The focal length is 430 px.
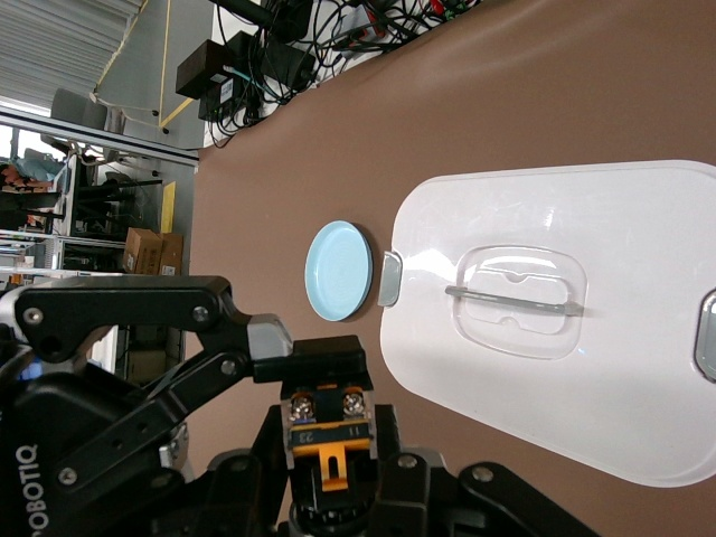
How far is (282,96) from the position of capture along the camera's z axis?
3.285ft

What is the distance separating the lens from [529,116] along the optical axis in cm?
55.4

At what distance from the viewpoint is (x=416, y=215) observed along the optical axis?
18.96 inches

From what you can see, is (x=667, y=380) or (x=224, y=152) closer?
(x=667, y=380)

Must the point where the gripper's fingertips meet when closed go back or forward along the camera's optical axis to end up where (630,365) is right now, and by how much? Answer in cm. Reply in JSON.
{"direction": "forward", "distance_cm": 15.3}

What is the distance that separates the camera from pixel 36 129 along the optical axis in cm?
110.3

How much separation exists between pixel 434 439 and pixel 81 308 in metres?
0.568

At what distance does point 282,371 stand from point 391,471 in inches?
1.92

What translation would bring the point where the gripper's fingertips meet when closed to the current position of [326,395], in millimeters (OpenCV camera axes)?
(1, -23, -36)

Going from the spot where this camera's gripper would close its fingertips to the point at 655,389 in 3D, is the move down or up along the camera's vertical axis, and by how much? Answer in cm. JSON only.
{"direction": "down", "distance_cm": 2.5}

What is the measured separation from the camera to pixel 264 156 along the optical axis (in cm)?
106.6

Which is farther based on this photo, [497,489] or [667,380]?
[667,380]

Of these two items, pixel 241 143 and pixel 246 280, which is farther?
pixel 241 143

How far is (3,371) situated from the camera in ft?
0.449

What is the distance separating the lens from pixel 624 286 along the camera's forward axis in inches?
12.74

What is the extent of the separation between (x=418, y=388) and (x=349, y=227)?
1.256 ft

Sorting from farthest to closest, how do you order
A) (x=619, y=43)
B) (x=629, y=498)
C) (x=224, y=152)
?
(x=224, y=152) > (x=619, y=43) > (x=629, y=498)

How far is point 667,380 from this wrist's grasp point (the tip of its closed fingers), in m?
0.263

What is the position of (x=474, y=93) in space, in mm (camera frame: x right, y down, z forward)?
(164, -254, 618)

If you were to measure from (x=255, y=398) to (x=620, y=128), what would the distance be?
2.869 ft

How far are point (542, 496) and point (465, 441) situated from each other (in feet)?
1.690

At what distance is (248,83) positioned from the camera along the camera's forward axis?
3.562ft

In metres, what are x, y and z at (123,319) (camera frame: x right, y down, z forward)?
(-0.079, 0.016, 0.144)

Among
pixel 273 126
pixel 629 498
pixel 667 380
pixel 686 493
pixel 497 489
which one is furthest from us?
pixel 273 126

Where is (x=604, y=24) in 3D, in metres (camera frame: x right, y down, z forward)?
(0.280, -0.283, 0.492)

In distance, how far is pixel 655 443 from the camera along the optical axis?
302mm

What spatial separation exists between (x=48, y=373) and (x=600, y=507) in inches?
20.75
